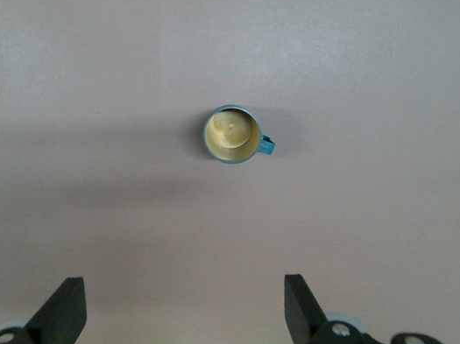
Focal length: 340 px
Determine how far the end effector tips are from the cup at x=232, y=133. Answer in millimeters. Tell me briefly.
420 millimetres.
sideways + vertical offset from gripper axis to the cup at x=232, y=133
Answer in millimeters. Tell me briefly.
Go 54 millimetres right and 52 millimetres up.
